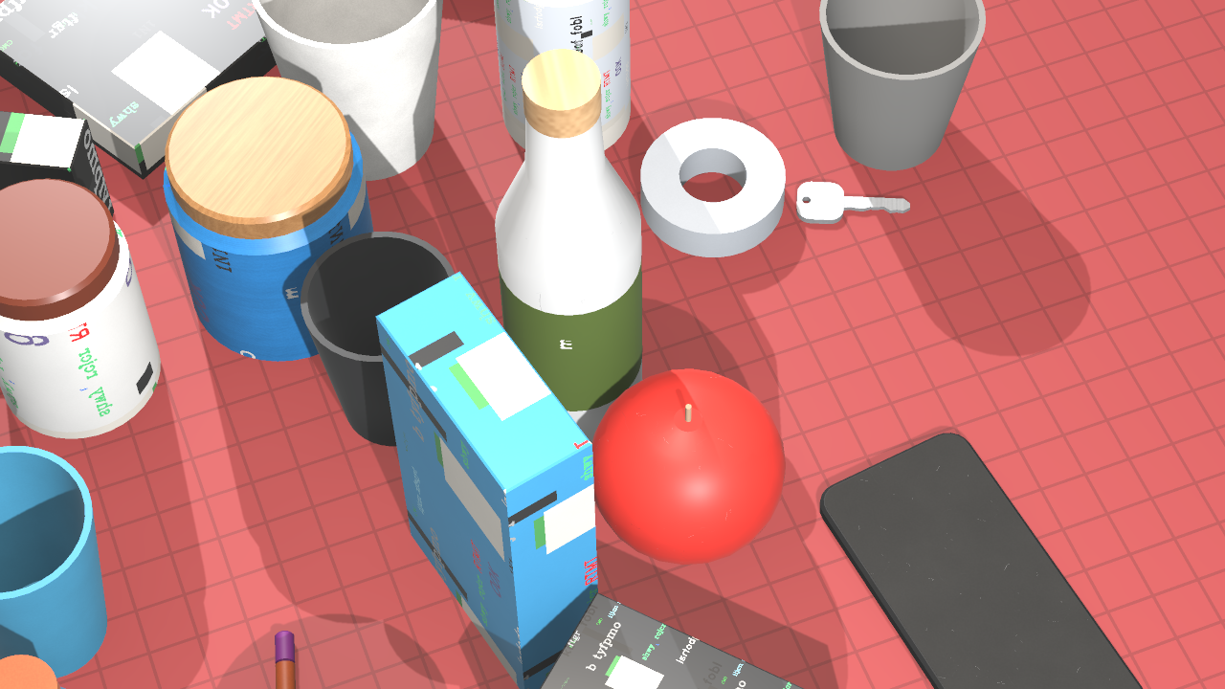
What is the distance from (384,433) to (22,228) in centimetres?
18.2

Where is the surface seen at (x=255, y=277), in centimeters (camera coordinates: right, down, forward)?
(-15.6, -2.9, 111.9)

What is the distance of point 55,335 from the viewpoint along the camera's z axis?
3.561 ft

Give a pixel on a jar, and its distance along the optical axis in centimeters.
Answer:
[261,207], 109.4 centimeters

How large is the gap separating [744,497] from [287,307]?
22.5 cm

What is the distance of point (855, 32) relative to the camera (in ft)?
4.03

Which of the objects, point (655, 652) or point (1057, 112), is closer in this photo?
point (655, 652)

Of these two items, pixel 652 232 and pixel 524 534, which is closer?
pixel 524 534

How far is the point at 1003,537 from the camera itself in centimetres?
111.8

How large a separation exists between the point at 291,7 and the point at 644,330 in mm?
225

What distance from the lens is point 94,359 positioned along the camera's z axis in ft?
3.64

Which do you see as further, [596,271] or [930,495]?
[930,495]

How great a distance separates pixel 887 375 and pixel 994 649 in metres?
0.15

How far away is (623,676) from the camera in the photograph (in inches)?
39.81

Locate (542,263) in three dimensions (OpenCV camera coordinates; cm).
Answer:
(-2.8, -3.2, 103.3)

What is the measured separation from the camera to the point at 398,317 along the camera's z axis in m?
0.98

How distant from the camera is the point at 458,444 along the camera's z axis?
0.97 metres

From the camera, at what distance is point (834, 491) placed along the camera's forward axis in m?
1.13
